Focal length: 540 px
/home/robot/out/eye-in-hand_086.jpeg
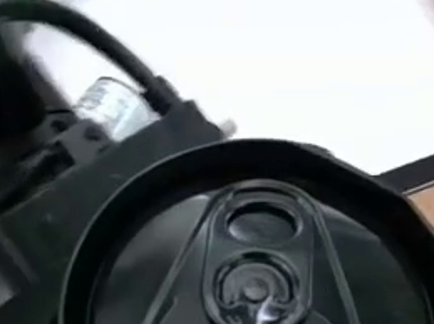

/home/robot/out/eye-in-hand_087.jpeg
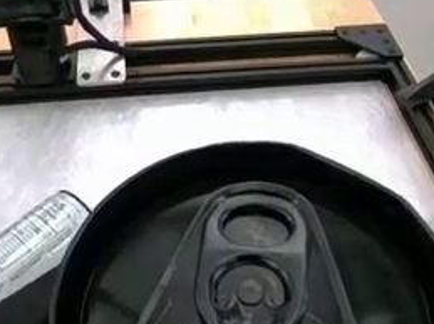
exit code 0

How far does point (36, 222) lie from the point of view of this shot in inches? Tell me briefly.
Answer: Around 15.2in.
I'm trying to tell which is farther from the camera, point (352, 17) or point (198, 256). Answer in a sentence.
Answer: Point (352, 17) sits farther back.
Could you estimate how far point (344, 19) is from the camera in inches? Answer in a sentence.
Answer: I'd say 26.6in.
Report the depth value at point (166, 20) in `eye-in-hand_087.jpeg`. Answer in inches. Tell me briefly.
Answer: Somewhere near 26.3in.
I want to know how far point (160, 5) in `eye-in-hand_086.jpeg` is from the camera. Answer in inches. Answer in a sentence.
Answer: I'd estimate 20.5in.
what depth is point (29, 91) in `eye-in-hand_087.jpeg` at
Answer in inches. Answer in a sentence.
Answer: I'd estimate 21.9in.
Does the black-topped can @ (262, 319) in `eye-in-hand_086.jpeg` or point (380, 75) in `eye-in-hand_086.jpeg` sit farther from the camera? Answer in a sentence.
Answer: Point (380, 75) in `eye-in-hand_086.jpeg` is more distant.
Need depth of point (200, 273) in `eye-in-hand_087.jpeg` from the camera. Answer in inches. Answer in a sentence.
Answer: It's 3.2in away.
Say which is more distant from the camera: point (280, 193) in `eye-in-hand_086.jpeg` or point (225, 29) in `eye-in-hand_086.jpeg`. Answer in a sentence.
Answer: The farther one is point (225, 29) in `eye-in-hand_086.jpeg`.
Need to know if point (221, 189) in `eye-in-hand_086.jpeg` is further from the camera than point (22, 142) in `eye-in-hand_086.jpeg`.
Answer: no
